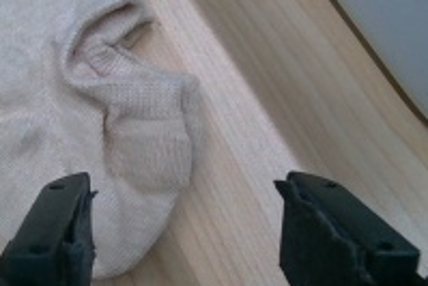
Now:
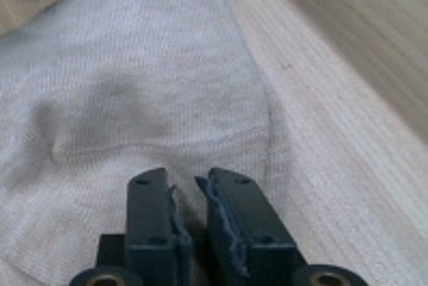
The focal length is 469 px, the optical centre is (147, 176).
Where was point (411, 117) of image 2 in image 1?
[249, 73]
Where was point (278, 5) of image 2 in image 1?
out of view
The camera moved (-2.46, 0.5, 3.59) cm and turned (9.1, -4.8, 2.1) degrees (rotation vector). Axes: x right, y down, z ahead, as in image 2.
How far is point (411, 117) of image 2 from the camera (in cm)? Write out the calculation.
In image 1: (249, 73)
Lens distortion: small
Corrected for the turn = (249, 73) rotated by (-9.1, 4.8, -2.1) degrees = (286, 143)
Disparity in x = 286 - 411 = -125 px
Pixels from centre = 286 - 147 = 139 px
Depth = (focal length * move right - pixels from centre * move ahead) / disparity = (469 * (-2.46) - 139 * 3.59) / (-125) = (-1153.74 - 499.01) / (-125) = -1652.75 / (-125) = 13.2 cm
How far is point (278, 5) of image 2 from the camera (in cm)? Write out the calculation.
In image 1: out of view, so can't triangulate
Depth by eye ≈ 15.0 cm
